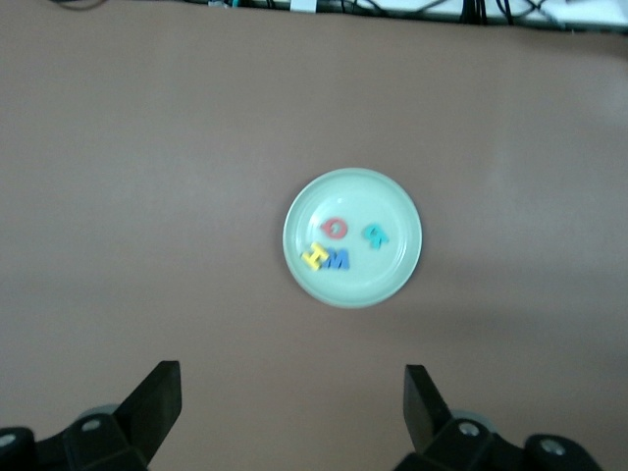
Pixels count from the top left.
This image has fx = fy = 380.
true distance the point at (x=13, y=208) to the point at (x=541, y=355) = 84.8 centimetres
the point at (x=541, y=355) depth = 57.3 centimetres
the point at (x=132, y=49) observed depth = 58.0 centimetres
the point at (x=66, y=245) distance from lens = 59.1 centimetres
